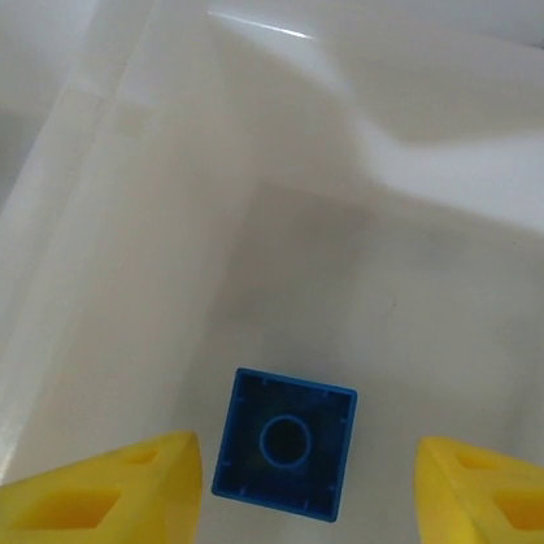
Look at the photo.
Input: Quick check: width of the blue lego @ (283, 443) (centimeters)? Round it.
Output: 3 cm.
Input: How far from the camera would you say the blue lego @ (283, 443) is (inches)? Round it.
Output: 5 in.
